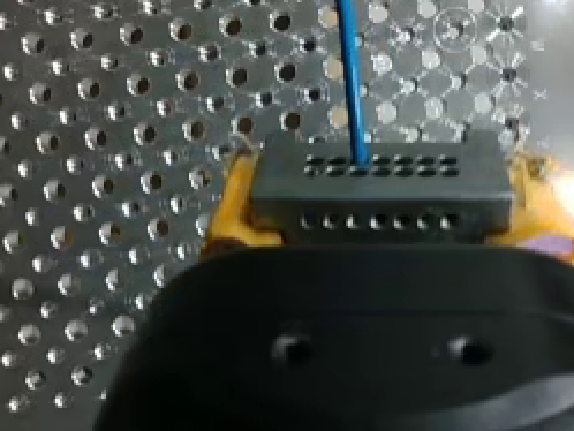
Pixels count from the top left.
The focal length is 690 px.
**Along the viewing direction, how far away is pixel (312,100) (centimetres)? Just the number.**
28.8

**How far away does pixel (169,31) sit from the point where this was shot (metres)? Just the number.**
0.289

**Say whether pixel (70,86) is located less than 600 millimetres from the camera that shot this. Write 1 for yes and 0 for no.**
1

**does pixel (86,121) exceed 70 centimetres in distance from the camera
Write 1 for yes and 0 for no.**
0

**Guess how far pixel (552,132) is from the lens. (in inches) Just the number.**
10.9

